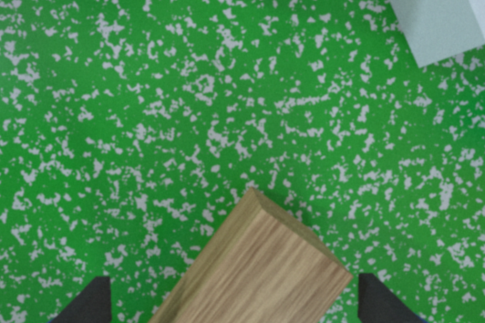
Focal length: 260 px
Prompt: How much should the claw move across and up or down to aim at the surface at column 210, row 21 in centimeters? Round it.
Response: Approximately 1 centimeter left and 13 centimeters up.

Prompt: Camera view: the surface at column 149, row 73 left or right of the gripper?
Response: It's left for the surface at column 149, row 73.

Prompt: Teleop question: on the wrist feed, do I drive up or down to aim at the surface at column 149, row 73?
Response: Go up to aim at the surface at column 149, row 73.

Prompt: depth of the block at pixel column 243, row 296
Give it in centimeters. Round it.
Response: The block at pixel column 243, row 296 sits about 10 centimeters away.

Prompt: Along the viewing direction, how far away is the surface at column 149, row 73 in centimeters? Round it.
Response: 14 centimeters.

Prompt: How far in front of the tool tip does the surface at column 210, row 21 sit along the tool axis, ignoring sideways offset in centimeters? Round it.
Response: 3 centimeters forward.

